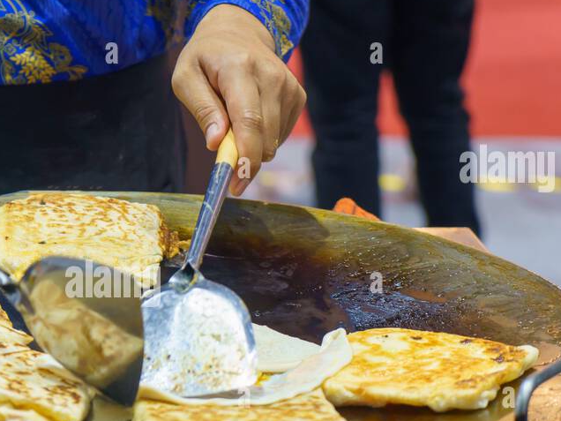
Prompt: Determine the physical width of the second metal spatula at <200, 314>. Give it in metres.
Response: 0.09

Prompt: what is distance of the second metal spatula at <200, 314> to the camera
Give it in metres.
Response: 1.56

